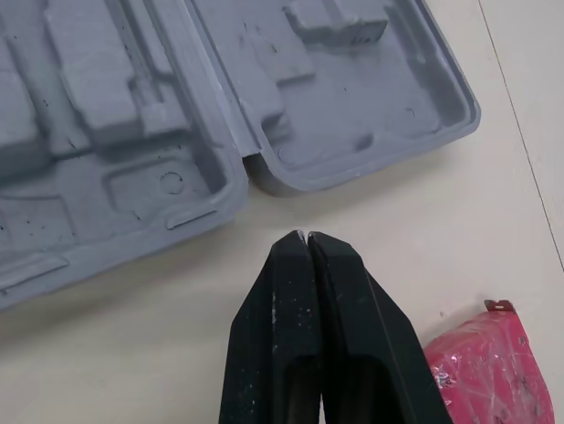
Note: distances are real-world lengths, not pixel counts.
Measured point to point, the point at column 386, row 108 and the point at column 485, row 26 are 0.128 metres apart.
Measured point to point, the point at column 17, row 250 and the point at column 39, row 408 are 0.042 metres apart.
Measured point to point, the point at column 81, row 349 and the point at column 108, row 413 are 0.019 metres apart.
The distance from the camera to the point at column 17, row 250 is 0.098 metres.
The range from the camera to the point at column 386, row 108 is 0.174 metres.
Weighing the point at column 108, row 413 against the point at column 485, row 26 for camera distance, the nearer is the point at column 108, row 413.
